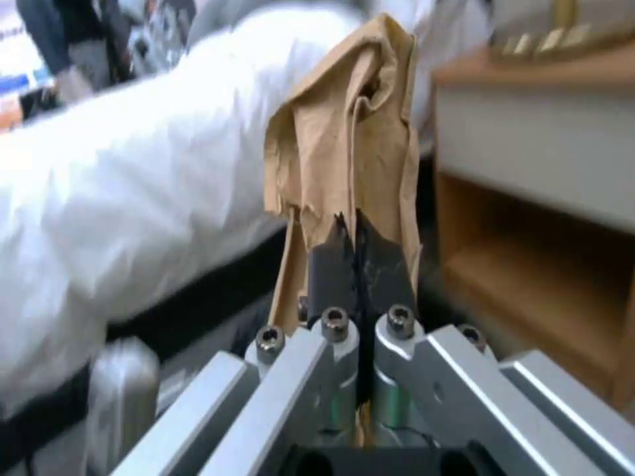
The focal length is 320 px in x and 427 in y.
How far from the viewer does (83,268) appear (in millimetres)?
522

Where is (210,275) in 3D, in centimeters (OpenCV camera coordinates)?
(-22.6, 5.7, 67.9)

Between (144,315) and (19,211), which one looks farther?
(144,315)

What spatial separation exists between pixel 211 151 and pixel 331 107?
0.50 m

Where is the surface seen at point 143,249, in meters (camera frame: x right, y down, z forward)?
(-0.306, 0.014, 0.563)

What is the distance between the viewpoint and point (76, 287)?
1.701 feet

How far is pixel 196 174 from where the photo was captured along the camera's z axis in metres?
0.60

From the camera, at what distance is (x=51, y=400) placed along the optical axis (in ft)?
1.83

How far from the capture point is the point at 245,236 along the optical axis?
2.205 feet

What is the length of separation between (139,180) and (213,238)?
0.493 feet

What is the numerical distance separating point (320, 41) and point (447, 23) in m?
0.39

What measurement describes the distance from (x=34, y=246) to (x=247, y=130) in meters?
0.36

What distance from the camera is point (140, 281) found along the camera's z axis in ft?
1.87

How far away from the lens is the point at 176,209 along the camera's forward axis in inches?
22.96

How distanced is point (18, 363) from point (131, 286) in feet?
0.55

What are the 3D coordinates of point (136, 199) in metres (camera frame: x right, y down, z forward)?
(-0.313, -0.052, 0.556)

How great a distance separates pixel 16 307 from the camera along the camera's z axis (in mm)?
482

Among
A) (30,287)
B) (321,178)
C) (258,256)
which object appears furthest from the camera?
(258,256)

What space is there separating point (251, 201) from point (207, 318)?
0.22 meters

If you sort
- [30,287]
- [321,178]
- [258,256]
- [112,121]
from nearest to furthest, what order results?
[321,178]
[30,287]
[112,121]
[258,256]

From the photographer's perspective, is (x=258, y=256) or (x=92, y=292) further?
(x=258, y=256)

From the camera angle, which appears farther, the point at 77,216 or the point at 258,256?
the point at 258,256

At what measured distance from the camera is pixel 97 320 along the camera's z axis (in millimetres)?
557
